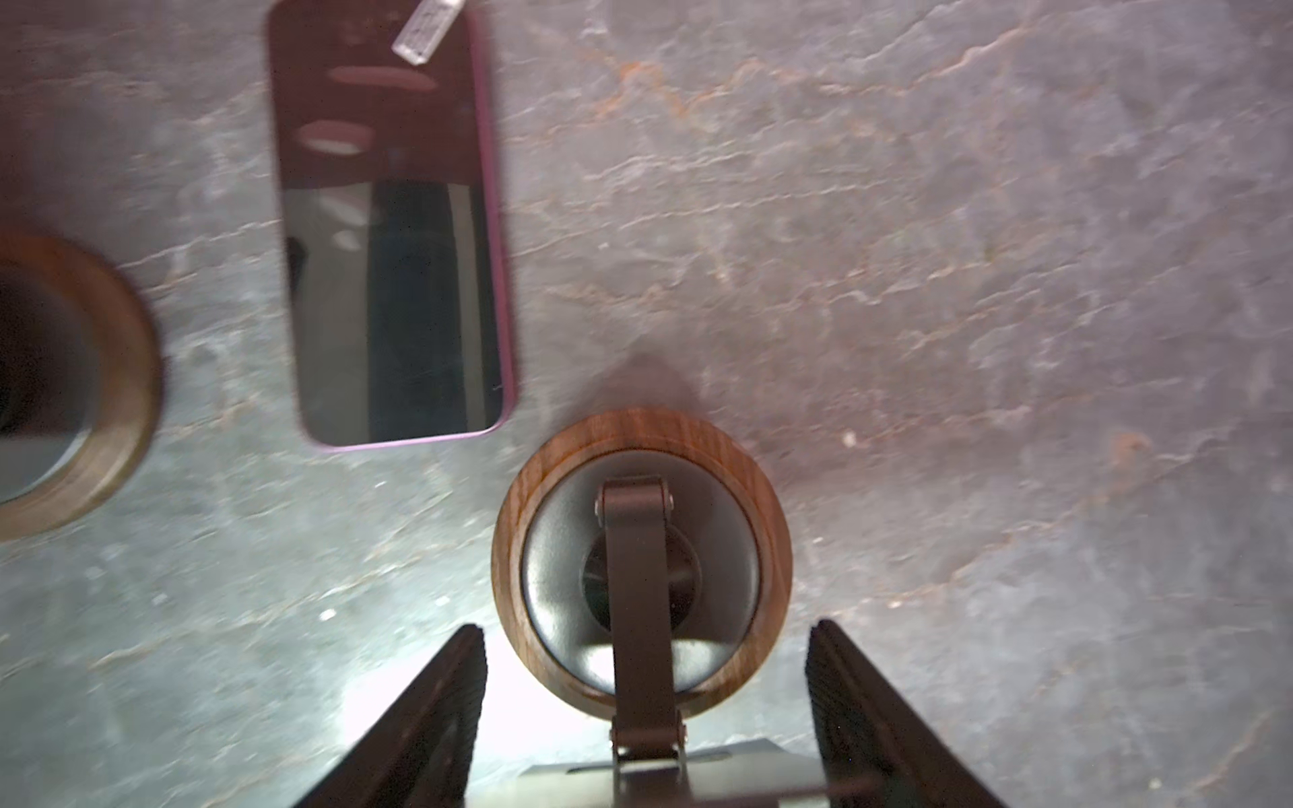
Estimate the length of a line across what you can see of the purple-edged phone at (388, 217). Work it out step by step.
Physical size: about 7.2 cm
Endpoints: (282, 227), (498, 208)
Apparent size = sqrt((498 - 282)^2 + (227 - 208)^2) = 217 px
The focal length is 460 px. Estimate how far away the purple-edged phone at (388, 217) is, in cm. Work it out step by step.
Distance from the camera = focal length * physical size / apparent size = 460 * 7.2 / 217 = 15.3 cm
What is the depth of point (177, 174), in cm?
15.8
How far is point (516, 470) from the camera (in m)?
0.168
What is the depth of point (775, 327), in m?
0.182
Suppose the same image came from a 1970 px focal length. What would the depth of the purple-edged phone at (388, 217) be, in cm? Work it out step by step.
Distance from the camera = focal length * physical size / apparent size = 1970 * 7.2 / 217 = 65.4 cm
